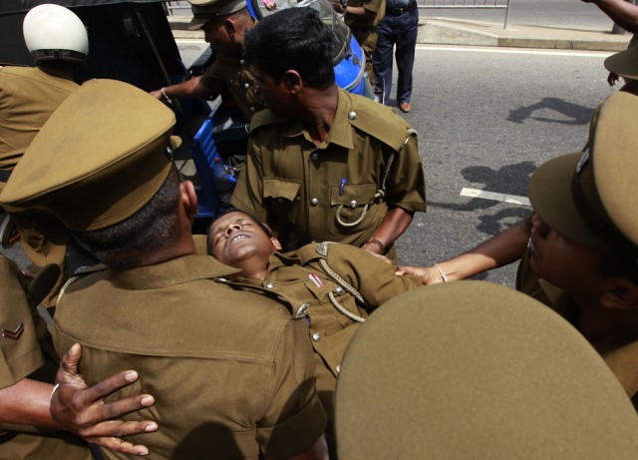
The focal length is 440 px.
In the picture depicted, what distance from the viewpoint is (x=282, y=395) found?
3.37 ft

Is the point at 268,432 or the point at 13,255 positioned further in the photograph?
the point at 13,255

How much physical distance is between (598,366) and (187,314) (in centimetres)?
84

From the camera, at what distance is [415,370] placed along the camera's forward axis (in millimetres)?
540

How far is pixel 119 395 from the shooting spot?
111 centimetres

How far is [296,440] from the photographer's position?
3.54ft

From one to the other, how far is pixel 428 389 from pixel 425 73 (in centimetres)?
764

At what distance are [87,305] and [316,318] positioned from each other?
0.92m

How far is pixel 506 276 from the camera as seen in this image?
128 inches

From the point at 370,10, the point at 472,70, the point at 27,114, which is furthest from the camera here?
the point at 472,70

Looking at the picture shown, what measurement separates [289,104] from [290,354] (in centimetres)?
131

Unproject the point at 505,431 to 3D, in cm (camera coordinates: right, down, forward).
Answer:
(21, 23, 50)

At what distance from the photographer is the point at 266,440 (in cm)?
106

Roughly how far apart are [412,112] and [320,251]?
15.1ft

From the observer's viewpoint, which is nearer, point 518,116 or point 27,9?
point 27,9

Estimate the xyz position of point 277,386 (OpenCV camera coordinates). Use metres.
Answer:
(-0.10, 0.36, 1.02)

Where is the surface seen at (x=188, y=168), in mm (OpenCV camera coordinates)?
(-1288, -612, 4332)

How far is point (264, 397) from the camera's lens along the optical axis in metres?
1.01

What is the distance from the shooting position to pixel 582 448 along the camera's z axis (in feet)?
1.59

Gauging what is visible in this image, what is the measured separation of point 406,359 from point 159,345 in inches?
26.9

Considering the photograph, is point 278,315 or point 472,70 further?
point 472,70

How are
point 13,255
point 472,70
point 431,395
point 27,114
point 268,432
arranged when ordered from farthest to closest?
1. point 472,70
2. point 13,255
3. point 27,114
4. point 268,432
5. point 431,395

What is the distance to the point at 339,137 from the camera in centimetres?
206
